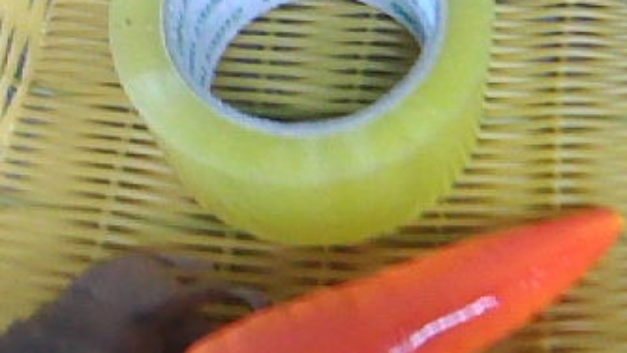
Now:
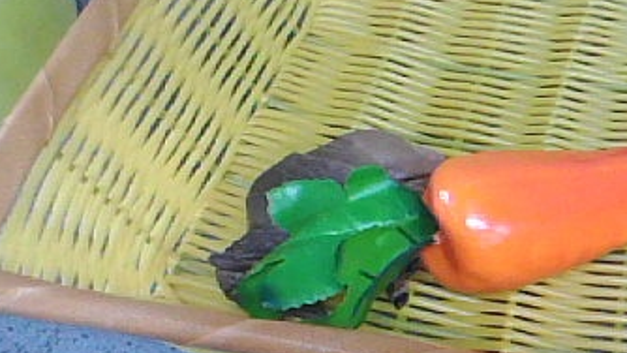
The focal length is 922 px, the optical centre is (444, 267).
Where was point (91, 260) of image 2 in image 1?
out of view
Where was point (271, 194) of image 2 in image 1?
out of view
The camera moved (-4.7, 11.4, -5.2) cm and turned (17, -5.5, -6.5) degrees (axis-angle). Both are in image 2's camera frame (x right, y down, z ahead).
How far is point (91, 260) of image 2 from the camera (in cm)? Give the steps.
Match in image 1: out of view, so can't triangulate
Estimated depth ~ 26.8 cm
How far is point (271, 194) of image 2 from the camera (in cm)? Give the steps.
Match in image 1: out of view, so can't triangulate
Estimated depth ~ 27.8 cm
